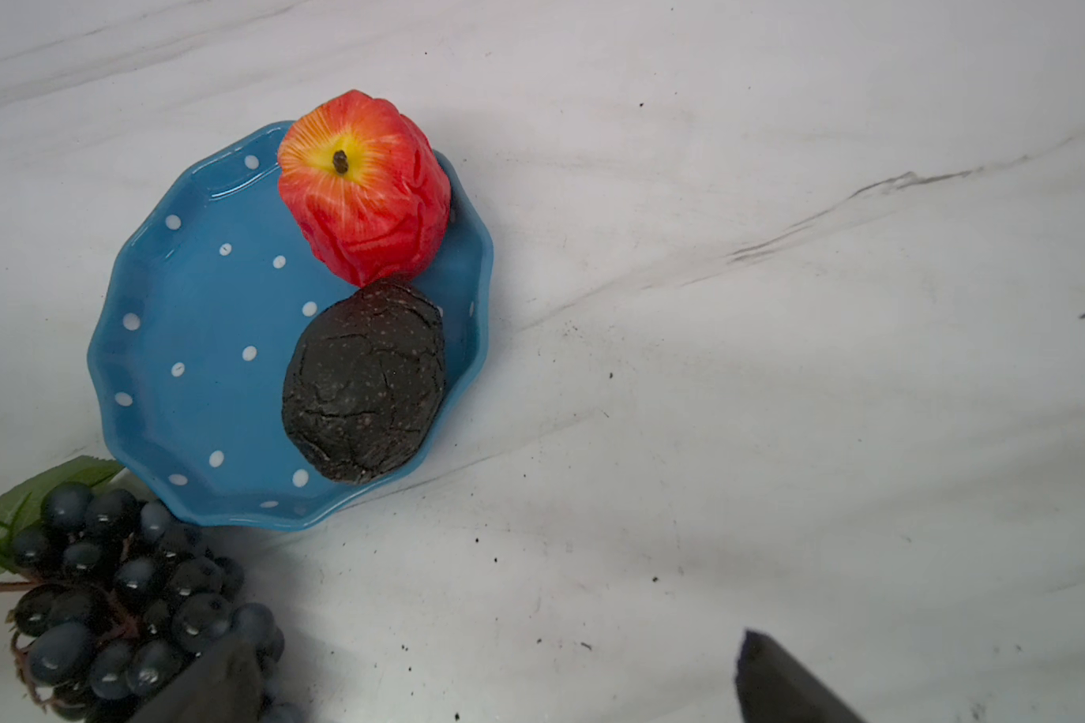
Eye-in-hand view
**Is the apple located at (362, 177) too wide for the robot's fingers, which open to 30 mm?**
Yes

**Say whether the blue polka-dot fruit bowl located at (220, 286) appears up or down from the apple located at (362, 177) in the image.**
down

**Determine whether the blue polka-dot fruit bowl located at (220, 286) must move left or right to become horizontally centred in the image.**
right

